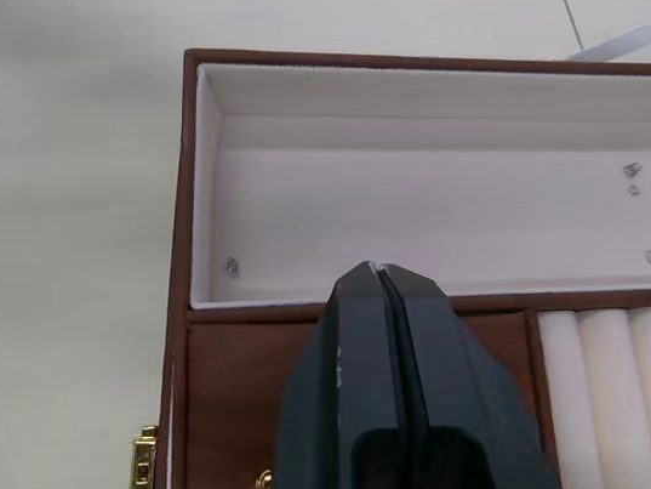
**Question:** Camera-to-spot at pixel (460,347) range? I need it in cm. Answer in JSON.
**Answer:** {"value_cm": 6.7}

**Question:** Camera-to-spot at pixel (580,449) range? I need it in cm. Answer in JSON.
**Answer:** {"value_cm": 10.4}

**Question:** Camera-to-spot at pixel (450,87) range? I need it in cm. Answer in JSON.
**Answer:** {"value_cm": 13.9}

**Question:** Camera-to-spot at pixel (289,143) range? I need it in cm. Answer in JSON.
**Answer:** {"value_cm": 15.0}

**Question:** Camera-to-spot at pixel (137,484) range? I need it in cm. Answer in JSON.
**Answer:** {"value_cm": 11.4}

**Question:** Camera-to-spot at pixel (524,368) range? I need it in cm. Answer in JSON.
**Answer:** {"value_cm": 10.6}

